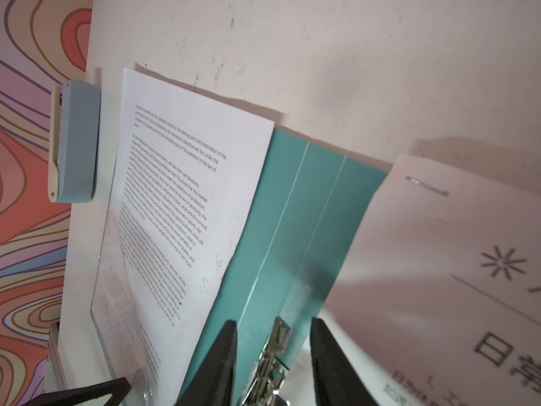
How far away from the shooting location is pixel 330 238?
0.11 m

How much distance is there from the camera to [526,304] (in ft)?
0.22

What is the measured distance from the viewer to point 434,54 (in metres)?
0.08

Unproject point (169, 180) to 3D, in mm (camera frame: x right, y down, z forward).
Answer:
(-86, -18, 194)

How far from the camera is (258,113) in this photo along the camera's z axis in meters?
0.13

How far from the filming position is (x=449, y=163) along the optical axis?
80 mm

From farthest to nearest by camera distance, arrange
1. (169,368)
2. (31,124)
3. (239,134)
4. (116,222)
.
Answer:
(31,124), (116,222), (169,368), (239,134)

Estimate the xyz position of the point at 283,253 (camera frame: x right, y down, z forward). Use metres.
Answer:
(0.007, 0.025, 0.122)

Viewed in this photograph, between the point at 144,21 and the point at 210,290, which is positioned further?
the point at 144,21

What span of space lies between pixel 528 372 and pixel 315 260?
2.88 inches

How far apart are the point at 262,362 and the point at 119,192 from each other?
0.24m

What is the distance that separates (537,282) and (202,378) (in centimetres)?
10.1

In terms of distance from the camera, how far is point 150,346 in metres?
0.21

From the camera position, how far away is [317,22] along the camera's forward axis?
112mm

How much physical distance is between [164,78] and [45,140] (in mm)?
347

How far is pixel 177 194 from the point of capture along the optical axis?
0.609 ft

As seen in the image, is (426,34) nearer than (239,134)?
Yes

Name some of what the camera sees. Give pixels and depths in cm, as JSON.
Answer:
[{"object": "grey-blue stapler", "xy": [75, 140], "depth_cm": 28.9}, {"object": "metal clip", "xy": [279, 337], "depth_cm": 11.9}]
